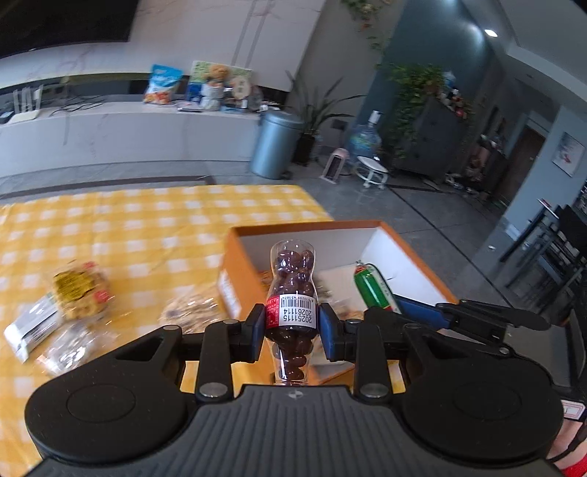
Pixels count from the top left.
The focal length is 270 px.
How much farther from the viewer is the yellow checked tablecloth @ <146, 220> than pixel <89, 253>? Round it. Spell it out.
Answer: Ten centimetres
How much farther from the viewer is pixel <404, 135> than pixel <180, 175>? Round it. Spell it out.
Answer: Ninety-two centimetres
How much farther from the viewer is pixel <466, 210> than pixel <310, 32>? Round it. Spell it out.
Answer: One hundred thirty-three centimetres
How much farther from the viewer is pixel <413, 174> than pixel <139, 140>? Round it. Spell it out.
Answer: One hundred sixty-four centimetres
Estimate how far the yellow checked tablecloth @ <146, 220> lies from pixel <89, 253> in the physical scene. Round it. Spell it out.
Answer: Thirteen centimetres
